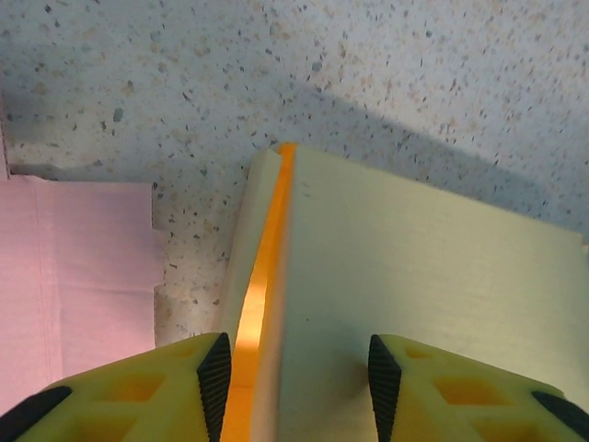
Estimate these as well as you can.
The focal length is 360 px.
If I'm looking through this camera, how far away is the pink sheets at (74,276), in mm? Leave out the unit. Answer: 135
depth check: the paper box at (415,276) beyond the speckled table at (415,64)? (yes/no) Answer: No.
Need the closer of point (124,395) and point (57,175) to the camera. Answer: point (124,395)
What depth would a depth sensor at the camera report for point (462,111), in mm? Leave out the unit. Answer: 185
